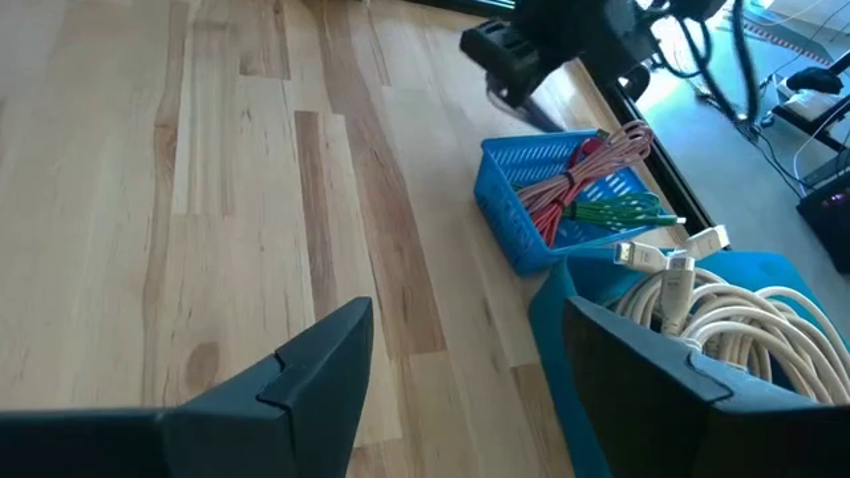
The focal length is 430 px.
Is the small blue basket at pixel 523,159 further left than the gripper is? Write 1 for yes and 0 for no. 0
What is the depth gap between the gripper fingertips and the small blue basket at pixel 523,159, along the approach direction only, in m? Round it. 0.29
